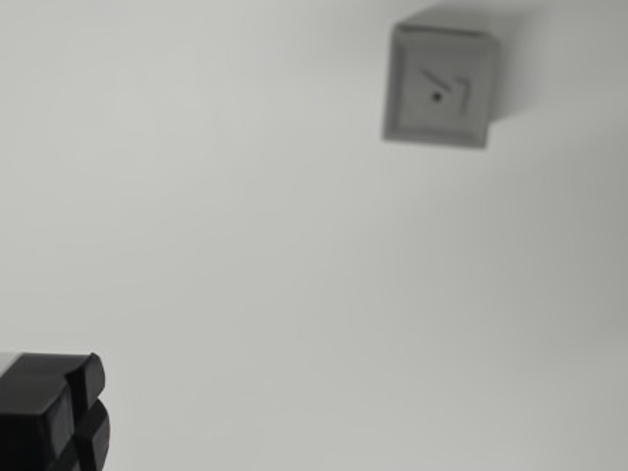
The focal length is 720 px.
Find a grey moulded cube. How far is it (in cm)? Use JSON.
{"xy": [441, 68], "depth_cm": 35.5}
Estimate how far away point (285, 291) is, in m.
0.44
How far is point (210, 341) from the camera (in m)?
0.46
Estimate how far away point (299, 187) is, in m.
0.42
